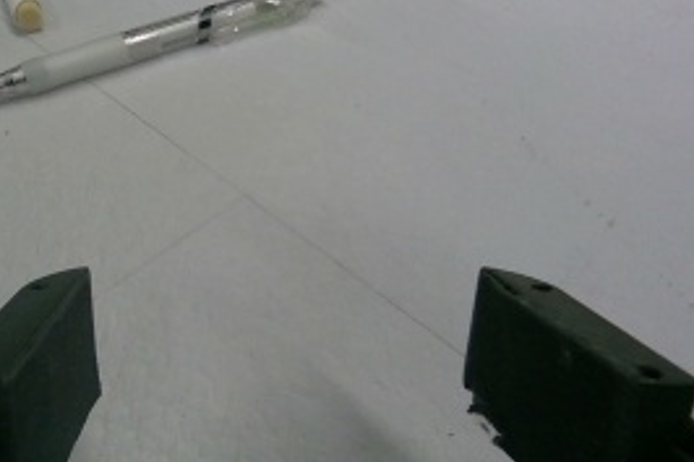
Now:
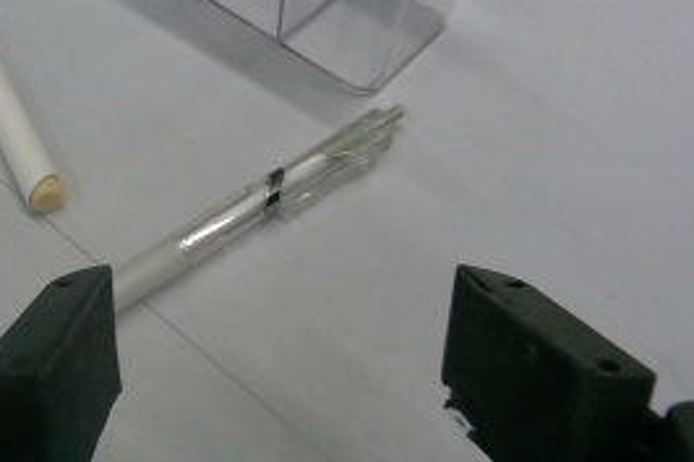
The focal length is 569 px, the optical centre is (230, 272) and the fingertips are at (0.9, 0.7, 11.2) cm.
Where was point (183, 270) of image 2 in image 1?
[127, 63]
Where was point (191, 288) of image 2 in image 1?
[131, 77]
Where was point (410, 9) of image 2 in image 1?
out of view
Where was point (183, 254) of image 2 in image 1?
[127, 49]
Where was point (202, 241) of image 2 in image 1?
[144, 42]
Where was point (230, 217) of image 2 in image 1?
[169, 30]
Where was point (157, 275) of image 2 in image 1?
[103, 62]
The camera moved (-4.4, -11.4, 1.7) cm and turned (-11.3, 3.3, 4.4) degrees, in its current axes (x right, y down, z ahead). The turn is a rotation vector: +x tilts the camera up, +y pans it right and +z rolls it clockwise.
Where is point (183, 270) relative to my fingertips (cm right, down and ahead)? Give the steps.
Same point in image 1: (127, 63)
Lens distortion: small
With the camera's turn undone = (127, 63) rotated by (11.3, -3.3, -4.4) degrees = (58, -69)
Parallax in y = -69 - 270 = -339 px
Pixels from centre = -69 - 272 = -341 px
Depth = (focal length * move down - pixels from centre * move ahead) / parallax = (569 * (-11.4) - (-341) * 1.7) / (-339) = (-6486.6 - (-579.7)) / (-339) = -5906.9 / (-339) = 17.4 cm
Right of the camera = (x - centre x) * depth / focal length = (183 - 230) * 17.4 / 569 = -1.4 cm
Down from the camera = (y - centre y) * depth / focal length = (270 - 272) * 17.4 / 569 = -0.1 cm
Offset = (right, down, depth) - fingertips = (-1.4, -0.1, 17.4) - (0.9, 0.7, 11.2) = (-2.3, -0.8, 6.2) cm
Between the fingers? no
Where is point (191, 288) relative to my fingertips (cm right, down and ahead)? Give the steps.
Same point in image 1: (131, 77)
Lens distortion: small
With the camera's turn undone = (131, 77) rotated by (11.3, -3.3, -4.4) degrees = (65, -52)
Parallax in y = -52 - 288 = -340 px
Pixels from centre = -52 - 272 = -324 px
Depth = (focal length * move down - pixels from centre * move ahead) / parallax = (569 * (-11.4) - (-324) * 1.7) / (-340) = (-6486.6 - (-550.8)) / (-340) = -5935.8 / (-340) = 17.5 cm
Right of the camera = (x - centre x) * depth / focal length = (191 - 230) * 17.5 / 569 = -1.2 cm
Down from the camera = (y - centre y) * depth / focal length = (288 - 272) * 17.5 / 569 = 0.5 cm
Offset = (right, down, depth) - fingertips = (-1.2, 0.5, 17.5) - (0.9, 0.7, 11.2) = (-2.1, -0.2, 6.3) cm
Between the fingers? no
